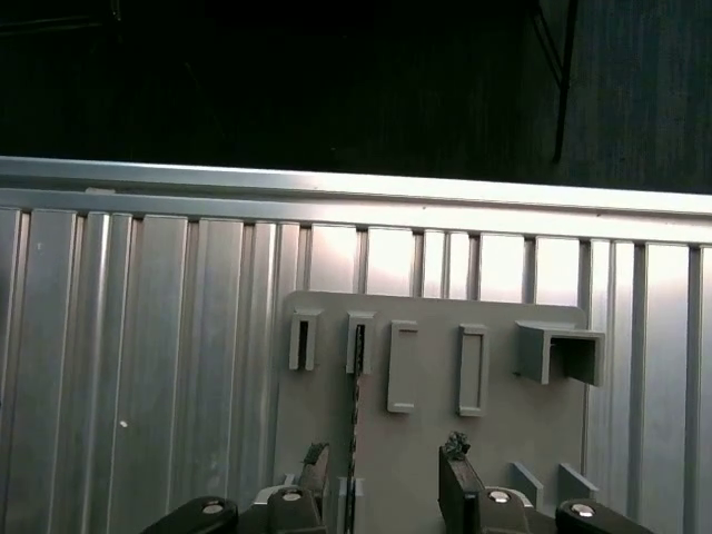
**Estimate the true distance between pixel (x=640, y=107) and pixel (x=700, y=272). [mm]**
about 1092 mm

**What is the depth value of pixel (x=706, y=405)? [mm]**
about 307 mm

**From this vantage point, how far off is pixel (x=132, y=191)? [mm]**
about 315 mm

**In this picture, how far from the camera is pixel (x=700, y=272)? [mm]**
about 313 mm

